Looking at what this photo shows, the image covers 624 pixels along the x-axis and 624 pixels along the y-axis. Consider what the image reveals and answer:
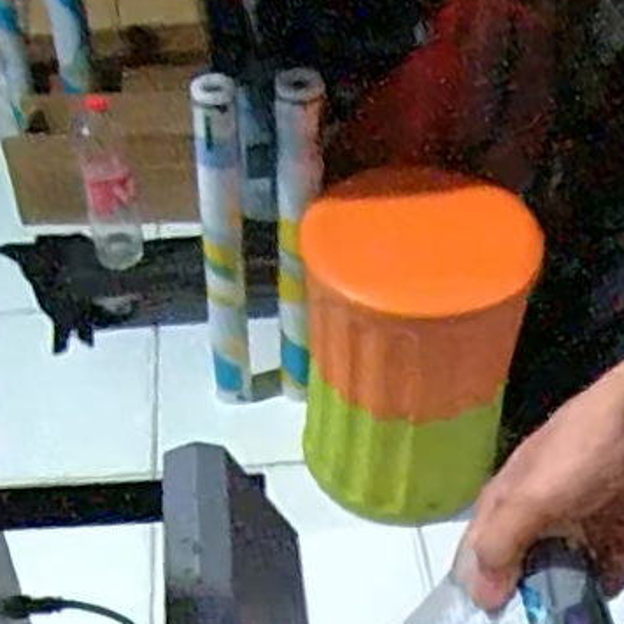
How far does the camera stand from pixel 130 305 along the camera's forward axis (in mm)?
1669

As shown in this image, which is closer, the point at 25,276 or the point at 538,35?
the point at 538,35

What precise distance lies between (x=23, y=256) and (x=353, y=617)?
839mm

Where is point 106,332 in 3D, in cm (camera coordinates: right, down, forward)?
(-35.5, 3.5, 166.7)

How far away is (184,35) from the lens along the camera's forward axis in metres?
2.045

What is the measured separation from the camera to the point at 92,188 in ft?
5.249

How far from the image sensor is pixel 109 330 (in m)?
1.666

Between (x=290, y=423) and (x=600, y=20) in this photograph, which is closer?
(x=600, y=20)

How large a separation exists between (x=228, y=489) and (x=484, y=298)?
0.664m

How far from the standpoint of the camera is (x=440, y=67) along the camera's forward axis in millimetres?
1293

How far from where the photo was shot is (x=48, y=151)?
1.811 meters

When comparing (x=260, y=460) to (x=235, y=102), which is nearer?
(x=235, y=102)

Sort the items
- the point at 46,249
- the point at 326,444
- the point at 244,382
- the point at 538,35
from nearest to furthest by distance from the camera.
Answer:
the point at 538,35 < the point at 326,444 < the point at 244,382 < the point at 46,249

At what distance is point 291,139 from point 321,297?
0.236m

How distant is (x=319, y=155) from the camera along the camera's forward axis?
53.04 inches

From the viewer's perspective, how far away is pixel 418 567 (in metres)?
1.540

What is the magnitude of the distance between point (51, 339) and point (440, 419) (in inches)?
27.11

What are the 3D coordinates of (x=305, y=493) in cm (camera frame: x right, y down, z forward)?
(-1.0, 27.7, 150.7)

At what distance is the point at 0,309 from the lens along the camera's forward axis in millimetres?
1627

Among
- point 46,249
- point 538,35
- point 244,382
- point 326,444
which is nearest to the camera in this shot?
point 538,35

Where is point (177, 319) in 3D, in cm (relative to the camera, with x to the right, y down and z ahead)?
(-23.4, 1.4, 169.1)

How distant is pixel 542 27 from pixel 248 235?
511 mm

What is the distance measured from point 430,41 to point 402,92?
0.075 meters
